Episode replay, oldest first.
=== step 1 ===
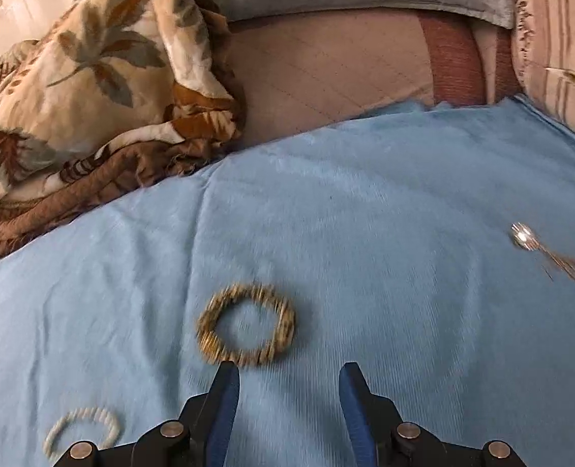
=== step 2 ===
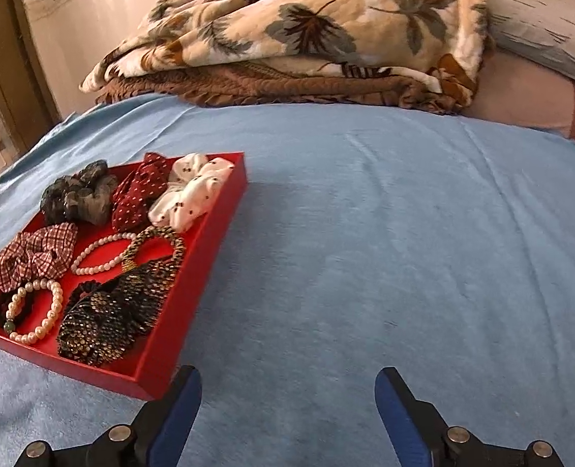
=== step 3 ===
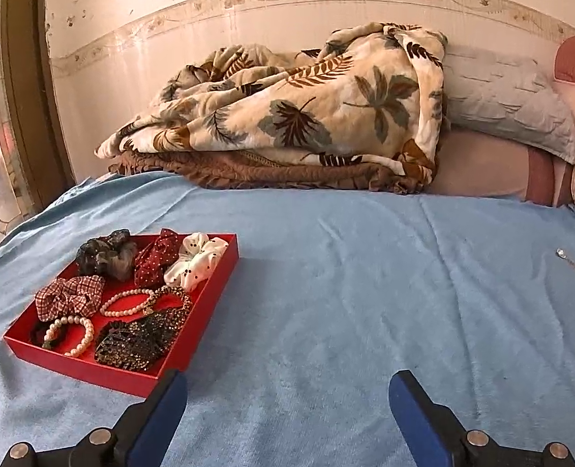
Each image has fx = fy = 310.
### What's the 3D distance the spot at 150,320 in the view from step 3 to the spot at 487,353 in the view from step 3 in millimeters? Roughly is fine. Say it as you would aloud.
Three hundred fifteen millimetres

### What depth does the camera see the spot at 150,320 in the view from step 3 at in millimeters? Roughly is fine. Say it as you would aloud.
Two hundred forty-two millimetres

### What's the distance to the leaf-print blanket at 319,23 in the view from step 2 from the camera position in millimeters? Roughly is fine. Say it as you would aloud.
Four hundred twenty-six millimetres

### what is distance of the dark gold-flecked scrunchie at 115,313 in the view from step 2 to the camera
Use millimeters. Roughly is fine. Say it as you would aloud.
One hundred fifty-two millimetres

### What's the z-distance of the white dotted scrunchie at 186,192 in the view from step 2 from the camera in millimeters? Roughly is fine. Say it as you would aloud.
Two hundred forty-seven millimetres

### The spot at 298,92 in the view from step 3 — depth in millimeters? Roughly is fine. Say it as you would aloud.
Six hundred two millimetres

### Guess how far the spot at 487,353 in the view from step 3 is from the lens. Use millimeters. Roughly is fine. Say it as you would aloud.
Two hundred forty-one millimetres

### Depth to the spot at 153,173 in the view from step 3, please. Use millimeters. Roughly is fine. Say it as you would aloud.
Seven hundred sixteen millimetres

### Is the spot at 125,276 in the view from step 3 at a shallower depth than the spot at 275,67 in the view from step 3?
Yep

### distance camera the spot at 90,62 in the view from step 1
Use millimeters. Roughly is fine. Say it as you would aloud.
Two hundred sixty millimetres

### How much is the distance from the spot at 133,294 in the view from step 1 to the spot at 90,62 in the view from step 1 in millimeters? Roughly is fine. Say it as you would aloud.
Two hundred sixty-seven millimetres

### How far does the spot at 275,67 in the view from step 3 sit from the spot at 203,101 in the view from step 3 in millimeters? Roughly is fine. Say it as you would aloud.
Two hundred five millimetres

